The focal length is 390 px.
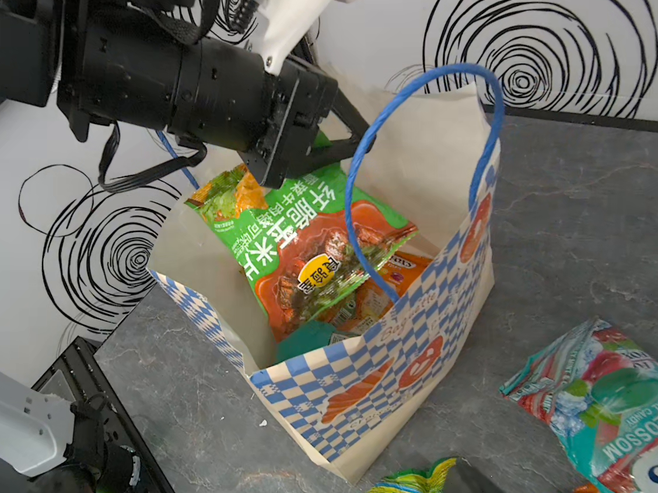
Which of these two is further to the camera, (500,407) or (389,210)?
(500,407)

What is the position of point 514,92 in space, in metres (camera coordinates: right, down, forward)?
(0.284, -0.227, 0.697)

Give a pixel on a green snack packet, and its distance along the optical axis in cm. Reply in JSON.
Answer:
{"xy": [304, 243], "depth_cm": 27.1}

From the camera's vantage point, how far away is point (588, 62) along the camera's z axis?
2.005 feet

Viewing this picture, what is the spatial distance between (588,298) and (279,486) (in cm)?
38.9

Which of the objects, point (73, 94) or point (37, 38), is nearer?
point (37, 38)

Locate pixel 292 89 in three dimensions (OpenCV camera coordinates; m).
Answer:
(-0.022, -0.080, 0.217)

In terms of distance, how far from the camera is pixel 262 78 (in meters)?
0.230

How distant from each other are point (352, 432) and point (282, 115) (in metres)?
0.243

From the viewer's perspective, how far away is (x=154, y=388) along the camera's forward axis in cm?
56.7

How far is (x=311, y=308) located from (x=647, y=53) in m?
0.553

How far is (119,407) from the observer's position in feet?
1.850

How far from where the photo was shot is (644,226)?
0.503 metres

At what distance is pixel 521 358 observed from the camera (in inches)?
17.91

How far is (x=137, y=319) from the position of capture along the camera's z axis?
0.667 meters

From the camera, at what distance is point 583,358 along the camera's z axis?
403 mm

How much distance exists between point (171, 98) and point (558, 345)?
1.380ft
